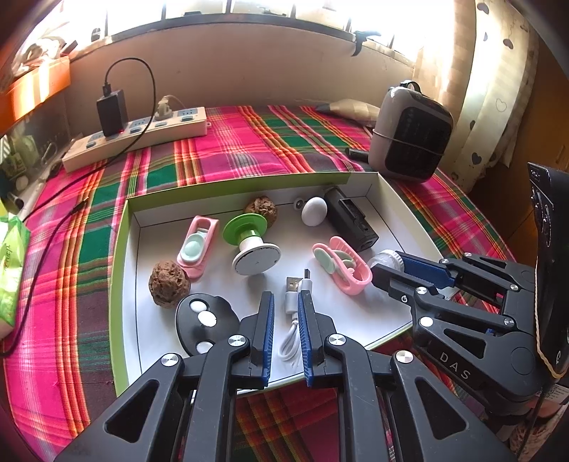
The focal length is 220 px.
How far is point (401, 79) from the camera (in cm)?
42.6
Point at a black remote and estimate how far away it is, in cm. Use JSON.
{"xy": [203, 320], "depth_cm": 11.1}
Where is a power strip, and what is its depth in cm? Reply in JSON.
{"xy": [166, 133], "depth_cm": 25.1}
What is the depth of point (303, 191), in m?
0.20
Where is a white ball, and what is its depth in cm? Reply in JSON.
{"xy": [314, 210], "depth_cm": 17.7}
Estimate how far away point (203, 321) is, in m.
0.11
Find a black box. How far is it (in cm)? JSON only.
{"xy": [350, 222], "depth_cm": 17.6}
